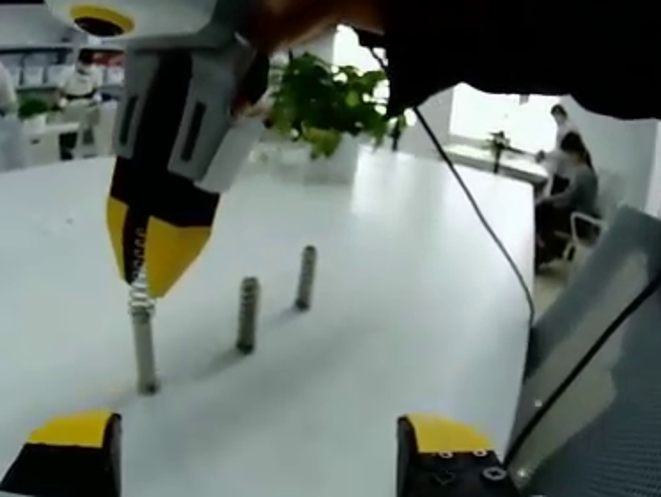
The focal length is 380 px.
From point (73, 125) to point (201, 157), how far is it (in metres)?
3.047

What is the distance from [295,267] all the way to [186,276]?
0.125m

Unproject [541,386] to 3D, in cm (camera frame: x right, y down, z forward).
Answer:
(18.8, 11.7, 27.4)

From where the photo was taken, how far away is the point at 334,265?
1.488 feet

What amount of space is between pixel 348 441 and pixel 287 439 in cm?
3.6

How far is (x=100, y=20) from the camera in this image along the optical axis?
10.4cm

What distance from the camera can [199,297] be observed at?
1.094 feet

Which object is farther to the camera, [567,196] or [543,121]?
[543,121]

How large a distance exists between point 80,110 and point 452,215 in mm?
2909

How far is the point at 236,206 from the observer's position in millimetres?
641

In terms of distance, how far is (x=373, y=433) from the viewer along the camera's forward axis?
0.213 meters

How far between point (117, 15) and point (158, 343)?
0.230 meters

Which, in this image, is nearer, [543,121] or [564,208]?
[564,208]

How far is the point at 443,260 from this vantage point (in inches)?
20.63

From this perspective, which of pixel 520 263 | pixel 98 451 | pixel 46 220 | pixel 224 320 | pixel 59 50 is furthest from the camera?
pixel 59 50

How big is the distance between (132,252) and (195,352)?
0.110 metres

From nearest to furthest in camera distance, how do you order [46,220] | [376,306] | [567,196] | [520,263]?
[376,306] < [46,220] < [520,263] < [567,196]

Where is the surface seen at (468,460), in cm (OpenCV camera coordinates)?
(3.8, 5.4, 8.2)

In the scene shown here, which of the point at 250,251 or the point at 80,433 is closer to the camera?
the point at 80,433

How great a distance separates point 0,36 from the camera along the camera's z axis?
8.682ft

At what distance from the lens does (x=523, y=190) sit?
4.587 feet

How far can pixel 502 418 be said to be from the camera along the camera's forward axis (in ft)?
0.779

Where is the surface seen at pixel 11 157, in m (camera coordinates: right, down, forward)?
(-1.004, -0.297, 0.849)
